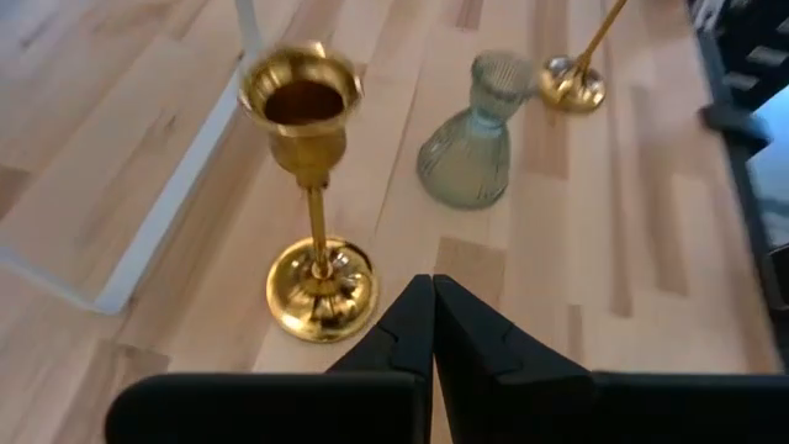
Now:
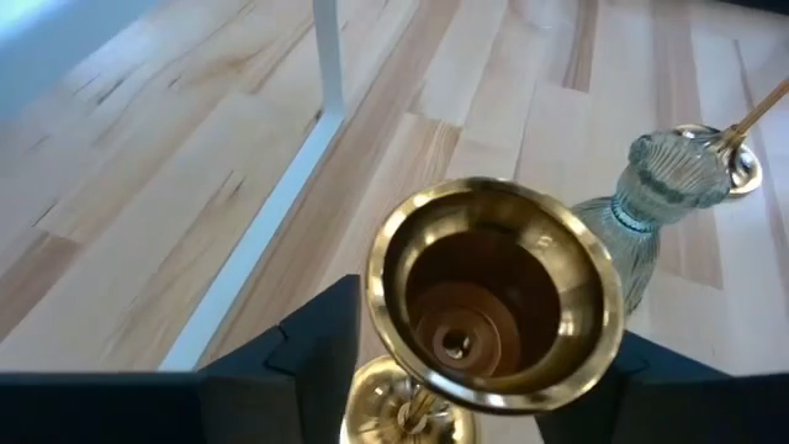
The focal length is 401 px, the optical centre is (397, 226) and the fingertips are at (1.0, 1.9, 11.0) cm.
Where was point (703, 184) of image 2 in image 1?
[519, 84]
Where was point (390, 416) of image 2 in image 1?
[307, 277]
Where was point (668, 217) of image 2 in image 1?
[508, 114]
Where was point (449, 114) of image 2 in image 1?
[357, 52]
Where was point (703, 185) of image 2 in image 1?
[520, 85]
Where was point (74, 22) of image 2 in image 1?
out of view
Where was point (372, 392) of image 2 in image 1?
[290, 267]
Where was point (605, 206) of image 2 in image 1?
[467, 114]
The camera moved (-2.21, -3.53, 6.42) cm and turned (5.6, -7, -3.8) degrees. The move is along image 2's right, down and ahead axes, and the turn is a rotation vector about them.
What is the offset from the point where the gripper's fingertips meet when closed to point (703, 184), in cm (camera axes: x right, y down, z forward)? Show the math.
Same point in image 1: (519, 84)
Lens distortion: small
Without the rotation = (519, 84) rotated by (-5.6, 7, 3.8) degrees = (579, 131)
Disparity in x = 579 - 703 = -124 px
Pixels from centre = 579 - 397 = 182 px
Depth = (focal length * move right - pixels from centre * move ahead) / disparity = (401 * (-2.21) - 182 * 6.42) / (-124) = (-886.21 - 1168.44) / (-124) = -2054.65 / (-124) = 16.6 cm
Right of the camera: about 12.9 cm
Down from the camera: about -1.8 cm
From the fingertips = (right, down, depth) - fingertips = (12.9, -1.8, 16.6) - (1.0, 1.9, 11.0) = (11.9, -3.7, 5.6) cm
Between the fingers? no
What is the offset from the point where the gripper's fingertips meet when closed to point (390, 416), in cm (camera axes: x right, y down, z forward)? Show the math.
Same point in image 1: (307, 277)
Lens distortion: small
Without the rotation = (307, 277) rotated by (-5.6, 7, 3.8) degrees = (352, 312)
Disparity in y = 312 - 416 = -104 px
Pixels from centre = 312 - 226 = 86 px
Depth = (focal length * move down - pixels from centre * move ahead) / disparity = (401 * (-3.53) - 86 * 6.42) / (-104) = (-1415.53 - 552.12) / (-104) = -1967.65 / (-104) = 18.9 cm
Right of the camera = (x - centre x) * depth / focal length = (390 - 397) * 18.9 / 401 = -0.3 cm
Down from the camera = (y - centre y) * depth / focal length = (416 - 226) * 18.9 / 401 = 9.0 cm
From the fingertips = (right, down, depth) - fingertips = (-0.3, 9.0, 18.9) - (1.0, 1.9, 11.0) = (-1.3, 7.1, 7.9) cm
Between the fingers? no
